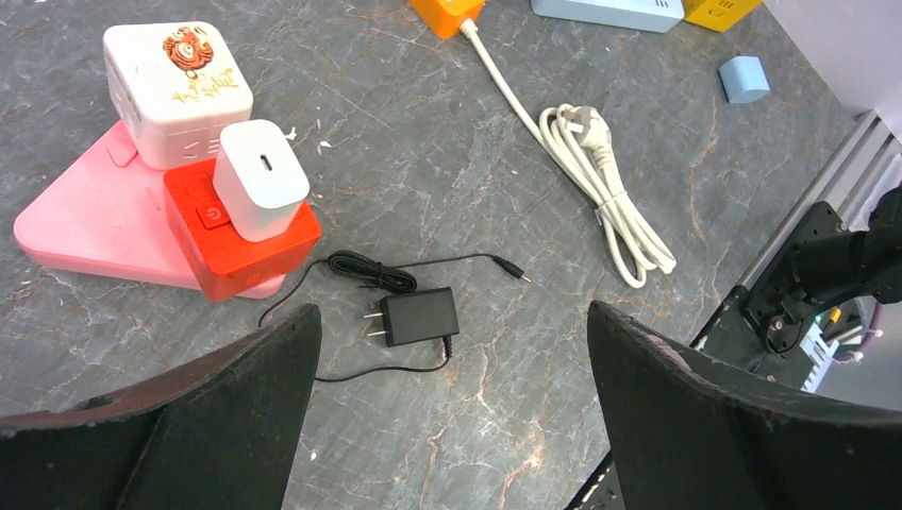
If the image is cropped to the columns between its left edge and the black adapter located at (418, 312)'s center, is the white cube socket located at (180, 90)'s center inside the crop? yes
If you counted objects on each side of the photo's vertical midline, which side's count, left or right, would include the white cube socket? left
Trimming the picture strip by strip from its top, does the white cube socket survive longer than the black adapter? no
